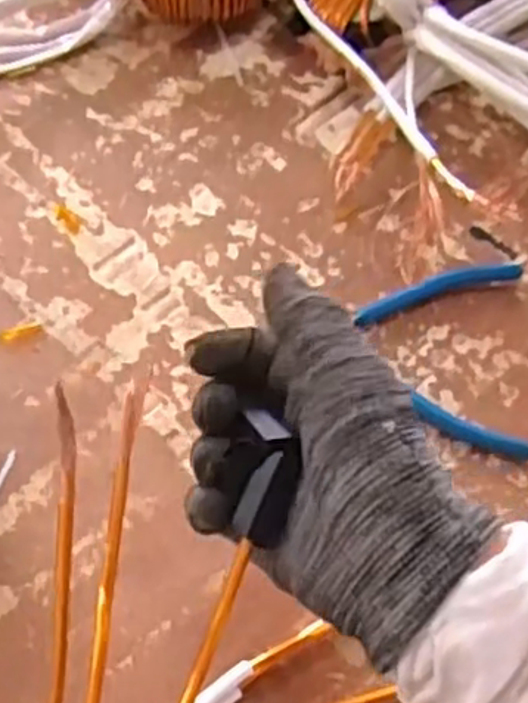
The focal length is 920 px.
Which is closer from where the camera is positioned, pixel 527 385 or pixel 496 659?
pixel 496 659

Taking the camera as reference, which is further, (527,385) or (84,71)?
(84,71)

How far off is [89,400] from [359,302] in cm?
16.6

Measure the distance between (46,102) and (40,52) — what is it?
49 millimetres

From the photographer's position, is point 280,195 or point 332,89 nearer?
point 280,195

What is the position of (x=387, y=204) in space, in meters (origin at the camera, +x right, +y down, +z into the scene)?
(0.076, -0.090, 0.585)

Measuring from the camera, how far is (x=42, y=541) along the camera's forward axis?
1.433 ft

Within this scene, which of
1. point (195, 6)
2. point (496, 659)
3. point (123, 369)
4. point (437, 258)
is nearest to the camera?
point (496, 659)

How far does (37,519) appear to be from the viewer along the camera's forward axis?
17.52 inches

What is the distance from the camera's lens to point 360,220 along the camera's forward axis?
1.895ft

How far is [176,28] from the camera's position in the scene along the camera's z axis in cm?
67.5

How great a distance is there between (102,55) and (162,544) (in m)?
0.373

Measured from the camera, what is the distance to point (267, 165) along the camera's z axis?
0.604 m

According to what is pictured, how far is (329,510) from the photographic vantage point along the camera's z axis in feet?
0.955

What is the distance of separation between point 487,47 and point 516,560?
0.418m

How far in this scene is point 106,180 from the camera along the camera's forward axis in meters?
0.586

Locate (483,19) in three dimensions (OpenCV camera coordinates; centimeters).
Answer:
(14.9, -22.5, 66.4)

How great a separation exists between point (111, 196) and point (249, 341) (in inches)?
10.08

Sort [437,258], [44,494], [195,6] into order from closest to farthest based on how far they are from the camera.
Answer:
[44,494]
[437,258]
[195,6]

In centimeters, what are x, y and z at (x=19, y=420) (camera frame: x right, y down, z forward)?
(-12.9, 3.6, 47.7)

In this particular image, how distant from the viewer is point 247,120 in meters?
0.628

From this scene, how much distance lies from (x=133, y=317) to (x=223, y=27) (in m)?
0.261

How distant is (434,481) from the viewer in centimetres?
28.5
